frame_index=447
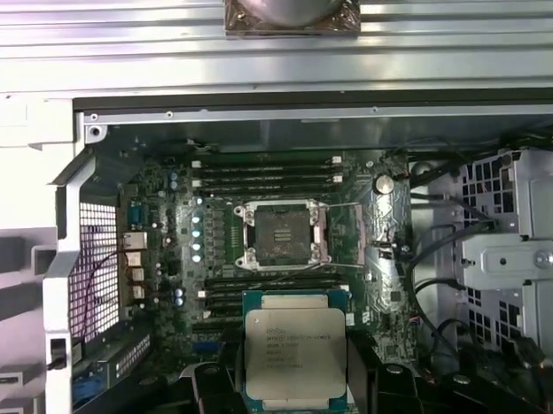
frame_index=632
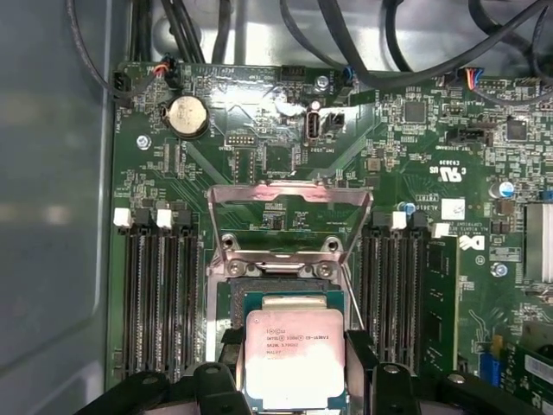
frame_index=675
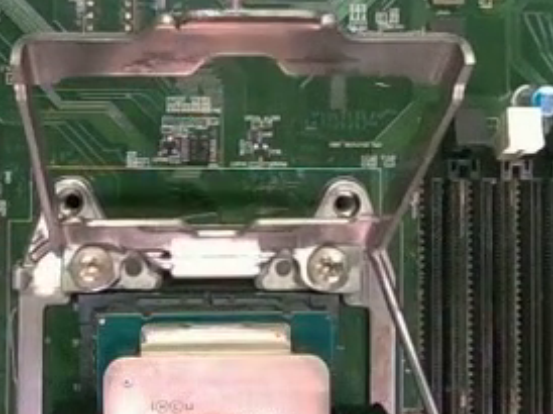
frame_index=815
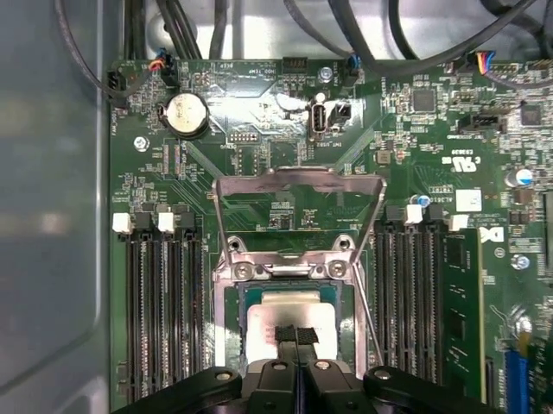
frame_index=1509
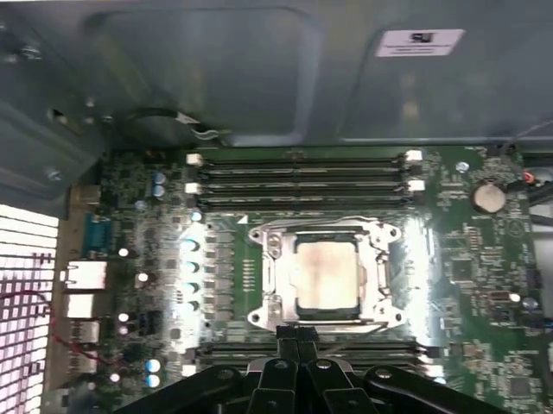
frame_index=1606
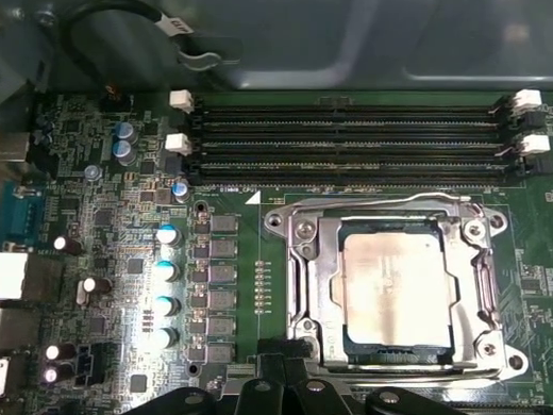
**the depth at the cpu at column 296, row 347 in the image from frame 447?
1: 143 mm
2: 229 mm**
1

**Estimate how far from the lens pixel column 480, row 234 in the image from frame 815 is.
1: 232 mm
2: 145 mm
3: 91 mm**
2

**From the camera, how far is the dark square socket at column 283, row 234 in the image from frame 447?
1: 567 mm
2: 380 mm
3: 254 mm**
2

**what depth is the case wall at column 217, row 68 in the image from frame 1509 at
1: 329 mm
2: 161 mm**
2

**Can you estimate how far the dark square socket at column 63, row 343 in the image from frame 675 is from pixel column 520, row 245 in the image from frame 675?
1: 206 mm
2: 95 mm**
2

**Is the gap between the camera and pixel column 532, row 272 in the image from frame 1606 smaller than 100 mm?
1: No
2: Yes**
1

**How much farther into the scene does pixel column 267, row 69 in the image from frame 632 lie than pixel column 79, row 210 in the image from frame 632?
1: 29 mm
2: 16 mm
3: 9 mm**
1

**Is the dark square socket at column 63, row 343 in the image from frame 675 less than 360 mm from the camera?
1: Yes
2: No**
1

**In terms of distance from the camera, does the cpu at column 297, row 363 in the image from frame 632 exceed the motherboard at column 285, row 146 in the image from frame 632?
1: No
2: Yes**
1

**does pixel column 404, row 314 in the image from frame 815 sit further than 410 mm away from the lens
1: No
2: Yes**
1

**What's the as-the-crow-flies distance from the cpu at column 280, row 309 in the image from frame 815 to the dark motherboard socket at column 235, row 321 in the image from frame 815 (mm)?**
25 mm.

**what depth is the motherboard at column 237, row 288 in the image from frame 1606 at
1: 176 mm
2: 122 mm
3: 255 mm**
1

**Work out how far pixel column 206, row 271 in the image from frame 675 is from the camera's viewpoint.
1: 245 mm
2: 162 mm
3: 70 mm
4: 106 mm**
2

